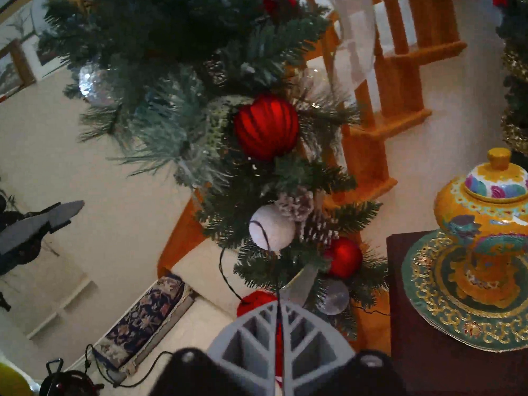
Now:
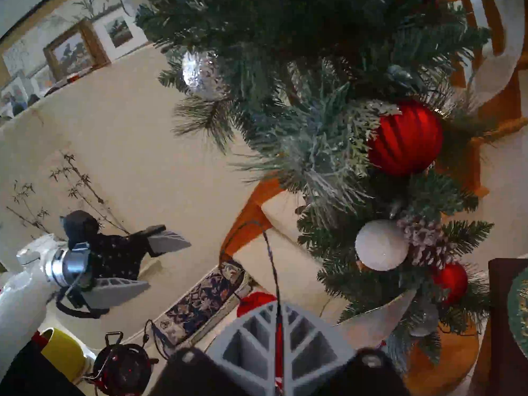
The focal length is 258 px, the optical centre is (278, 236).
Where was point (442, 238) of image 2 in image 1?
[320, 215]
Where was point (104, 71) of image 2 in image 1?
[30, 90]
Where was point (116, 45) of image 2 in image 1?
[43, 63]
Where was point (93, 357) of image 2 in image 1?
[38, 388]
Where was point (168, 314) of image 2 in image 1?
[108, 336]
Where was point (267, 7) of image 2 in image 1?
[140, 23]
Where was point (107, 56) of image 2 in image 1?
[34, 75]
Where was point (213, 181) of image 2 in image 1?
[143, 194]
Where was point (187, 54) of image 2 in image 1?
[83, 69]
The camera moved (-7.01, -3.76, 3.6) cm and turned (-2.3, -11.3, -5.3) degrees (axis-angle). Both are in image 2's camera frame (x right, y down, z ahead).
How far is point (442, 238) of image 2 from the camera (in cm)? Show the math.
Same point in image 1: (320, 215)
Lens distortion: too large to triangulate
Depth ≈ 30.5 cm
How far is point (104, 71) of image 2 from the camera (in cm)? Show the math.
Same point in image 1: (30, 90)
Lens distortion: too large to triangulate
Depth ≈ 117.6 cm
